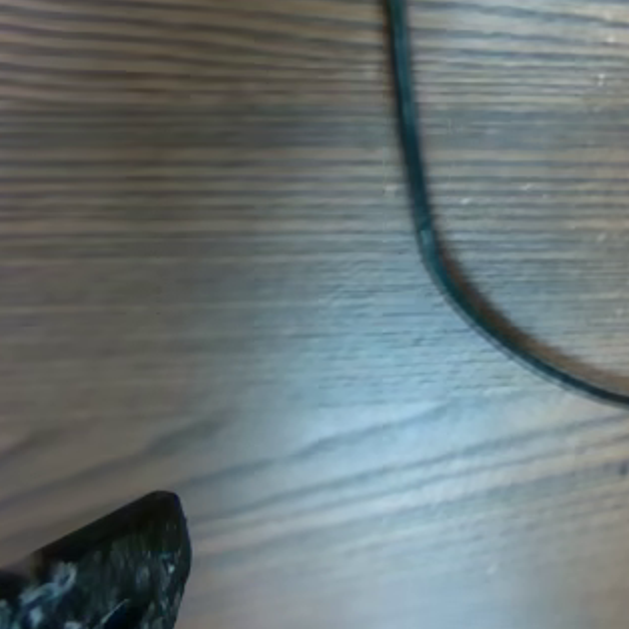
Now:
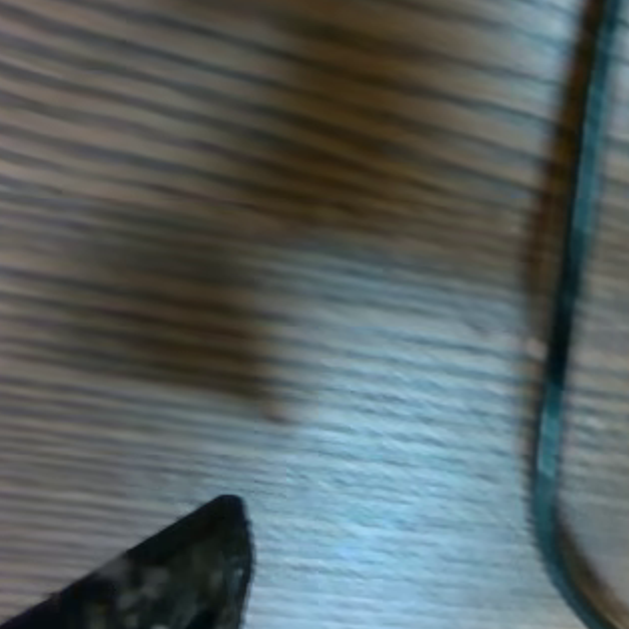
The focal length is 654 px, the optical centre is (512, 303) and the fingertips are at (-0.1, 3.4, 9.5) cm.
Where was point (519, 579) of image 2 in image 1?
[441, 322]
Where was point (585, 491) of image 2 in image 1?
[469, 250]
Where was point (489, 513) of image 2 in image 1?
[407, 277]
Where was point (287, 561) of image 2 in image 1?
[280, 332]
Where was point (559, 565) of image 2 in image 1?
[465, 307]
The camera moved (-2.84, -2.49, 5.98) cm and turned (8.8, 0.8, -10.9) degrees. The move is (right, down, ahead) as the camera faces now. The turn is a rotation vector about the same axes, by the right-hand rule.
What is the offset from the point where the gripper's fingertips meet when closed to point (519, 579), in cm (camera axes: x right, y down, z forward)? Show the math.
Same point in image 1: (441, 322)
Lens distortion: small
With the camera's turn undone = (441, 322) rotated by (-8.8, -0.8, 10.9) degrees = (419, 408)
Shift in y = 408 - 579 = -171 px
Pixels from centre = 408 - 303 = 105 px
Depth = (focal length * move down - pixels from centre * move ahead) / shift = (654 * (-2.49) - 105 * 5.98) / (-171) = (-1628.46 - 627.9) / (-171) = -2256.36 / (-171) = 13.2 cm
Right of the camera = (x - centre x) * depth / focal length = (519 - 512) * 13.2 / 654 = 0.1 cm
Down from the camera = (y - centre y) * depth / focal length = (579 - 303) * 13.2 / 654 = 5.6 cm
From the fingertips = (right, down, depth) - fingertips = (0.1, 5.6, 13.2) - (-0.1, 3.4, 9.5) = (0.2, 2.2, 3.7) cm
Is that point where the fingertips would close? no
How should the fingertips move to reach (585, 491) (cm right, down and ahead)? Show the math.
Same point in image 1: (469, 250)
Lens distortion: small
With the camera's turn undone = (469, 250) rotated by (-8.8, -0.8, 10.9) degrees = (461, 342)
Shift in y = 342 - 491 = -149 px
Pixels from centre = 342 - 303 = 39 px
Depth = (focal length * move down - pixels from centre * move ahead) / shift = (654 * (-2.49) - 39 * 5.98) / (-149) = (-1628.46 - 233.22) / (-149) = -1861.68 / (-149) = 12.5 cm
Right of the camera = (x - centre x) * depth / focal length = (585 - 512) * 12.5 / 654 = 1.4 cm
Down from the camera = (y - centre y) * depth / focal length = (491 - 303) * 12.5 / 654 = 3.6 cm
From the fingertips = (right, down, depth) - fingertips = (1.4, 3.6, 12.5) - (-0.1, 3.4, 9.5) = (1.5, 0.2, 3.0) cm
Is that point where the fingertips would close? no
